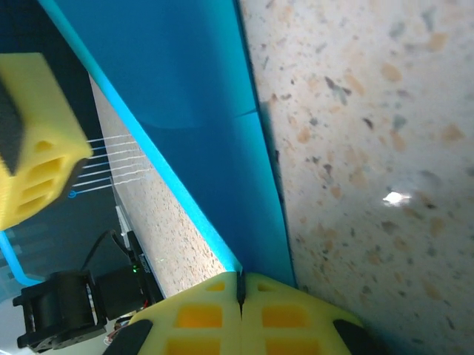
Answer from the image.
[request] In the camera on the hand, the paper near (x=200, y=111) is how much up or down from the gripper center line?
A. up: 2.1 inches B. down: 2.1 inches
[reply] A.
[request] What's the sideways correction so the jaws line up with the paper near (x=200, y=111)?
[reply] Left: 0.5 inches.
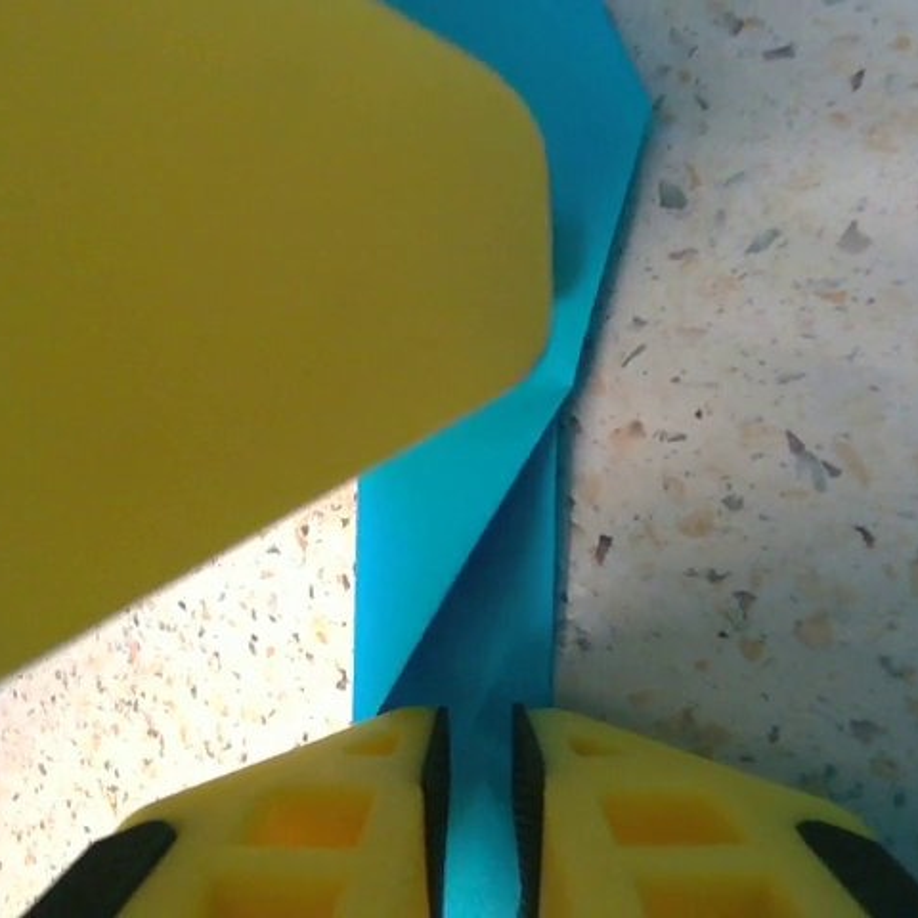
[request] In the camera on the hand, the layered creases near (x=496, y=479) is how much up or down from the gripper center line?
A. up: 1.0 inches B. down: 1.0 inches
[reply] A.
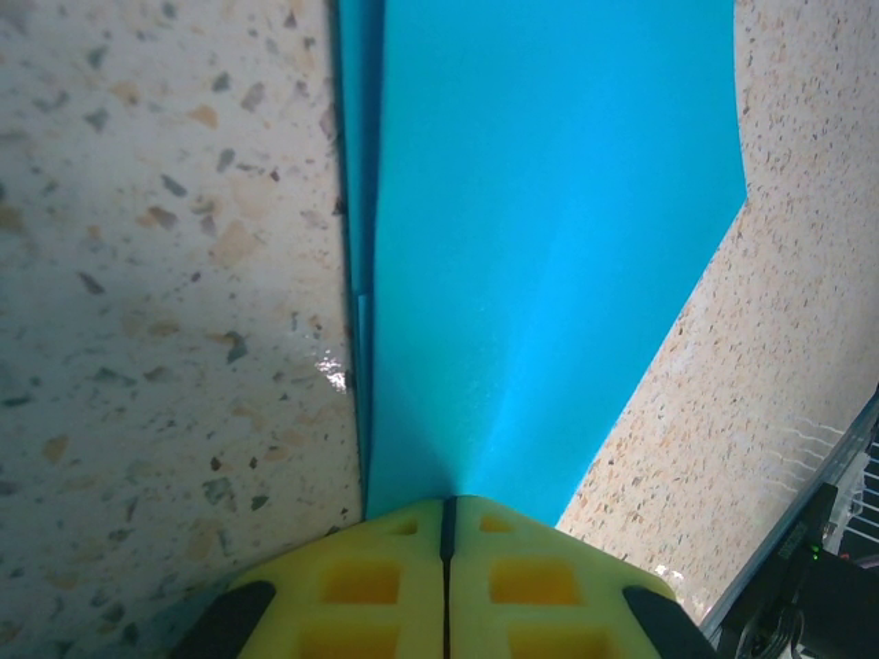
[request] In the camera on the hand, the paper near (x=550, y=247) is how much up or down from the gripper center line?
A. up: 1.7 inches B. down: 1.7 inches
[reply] A.
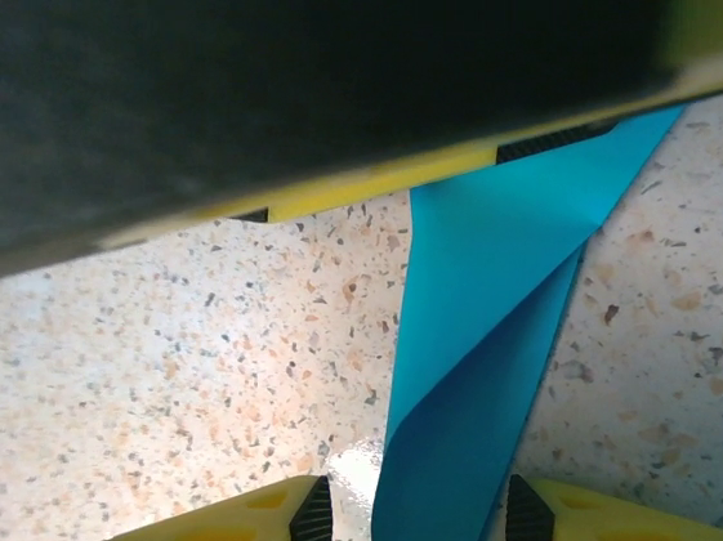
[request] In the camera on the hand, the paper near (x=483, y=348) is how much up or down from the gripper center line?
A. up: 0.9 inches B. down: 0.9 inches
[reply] A.
